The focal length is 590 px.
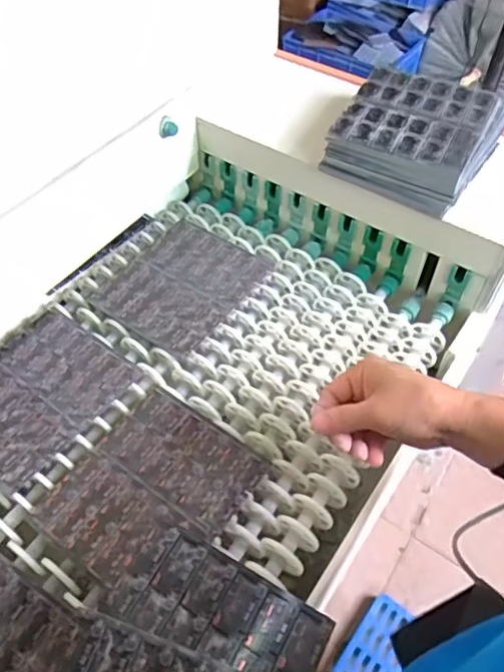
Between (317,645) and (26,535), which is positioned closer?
(317,645)

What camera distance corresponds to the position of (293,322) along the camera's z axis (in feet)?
2.180

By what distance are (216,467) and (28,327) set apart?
0.270 metres

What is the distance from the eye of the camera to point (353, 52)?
2254mm

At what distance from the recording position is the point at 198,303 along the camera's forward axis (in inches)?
26.04

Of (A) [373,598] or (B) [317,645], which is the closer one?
(B) [317,645]

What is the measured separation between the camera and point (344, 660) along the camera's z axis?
1294 mm

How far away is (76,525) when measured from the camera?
50.9 centimetres

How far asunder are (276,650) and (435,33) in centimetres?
254.0

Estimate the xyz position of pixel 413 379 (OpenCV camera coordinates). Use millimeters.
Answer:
(126, 33, 462)

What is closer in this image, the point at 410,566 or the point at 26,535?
the point at 26,535

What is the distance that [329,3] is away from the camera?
2576mm

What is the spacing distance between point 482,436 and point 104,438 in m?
0.333

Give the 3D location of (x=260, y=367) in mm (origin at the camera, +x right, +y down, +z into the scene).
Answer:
(8, 32, 624)

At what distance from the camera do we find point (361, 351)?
0.646m

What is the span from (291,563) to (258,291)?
0.996ft

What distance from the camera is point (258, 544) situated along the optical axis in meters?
0.510

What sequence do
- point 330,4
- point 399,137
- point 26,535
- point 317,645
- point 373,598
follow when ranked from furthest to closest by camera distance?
point 330,4 > point 373,598 > point 399,137 > point 26,535 > point 317,645

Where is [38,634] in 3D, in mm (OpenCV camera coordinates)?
(-163, 227, 457)

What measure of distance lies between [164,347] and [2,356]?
0.557 feet

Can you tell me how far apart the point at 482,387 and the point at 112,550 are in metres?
1.590

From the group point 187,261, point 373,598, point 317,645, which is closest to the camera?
point 317,645

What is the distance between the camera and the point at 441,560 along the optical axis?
1.449 m
